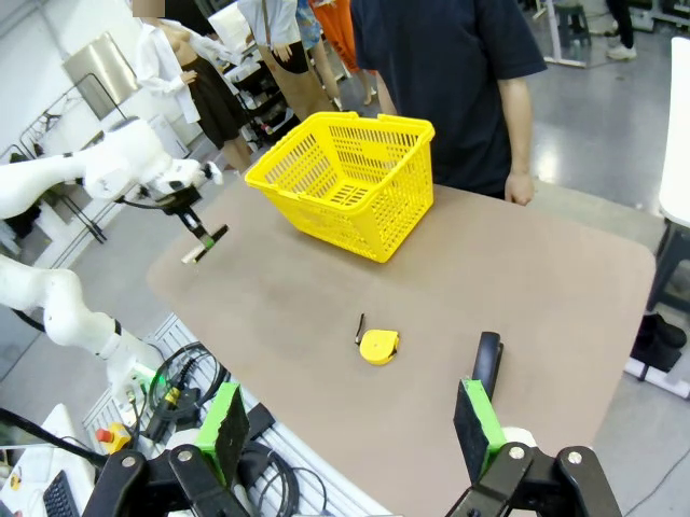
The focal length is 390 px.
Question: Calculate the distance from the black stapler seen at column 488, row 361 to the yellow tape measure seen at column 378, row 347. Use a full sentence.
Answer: The Euclidean distance from the black stapler to the yellow tape measure measures 18.7 cm.

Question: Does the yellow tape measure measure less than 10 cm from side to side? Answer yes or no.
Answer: yes

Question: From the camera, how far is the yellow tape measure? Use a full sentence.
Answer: In this image, the depth of the yellow tape measure is roughly 63.0 cm.

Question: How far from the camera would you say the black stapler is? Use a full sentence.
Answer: The range from the camera to the black stapler is 51.3 cm.

